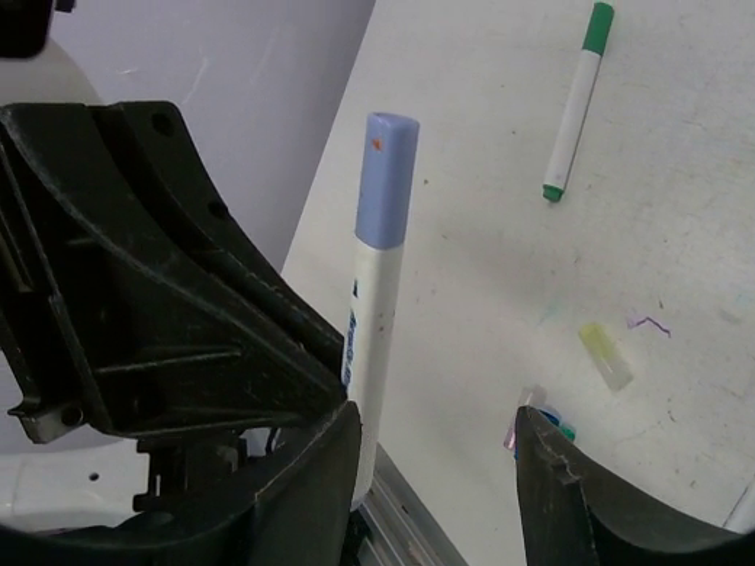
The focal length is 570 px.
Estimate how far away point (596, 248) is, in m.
0.33
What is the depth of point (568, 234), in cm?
34.9
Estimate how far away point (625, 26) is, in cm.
34.1
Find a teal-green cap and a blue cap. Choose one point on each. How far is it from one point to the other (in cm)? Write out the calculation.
Teal-green cap: pixel (591, 42), depth ~ 34.8 cm
Blue cap: pixel (391, 145), depth ~ 12.8 cm
Difference in the image plane ~ 17.5 cm
Depth difference = 34.8 - 12.8 = 22.0 cm
Straight-line distance = sqrt(difference in the image plane**2 + depth difference**2) = sqrt(17.5**2 + 22.0**2) = 28.1 cm
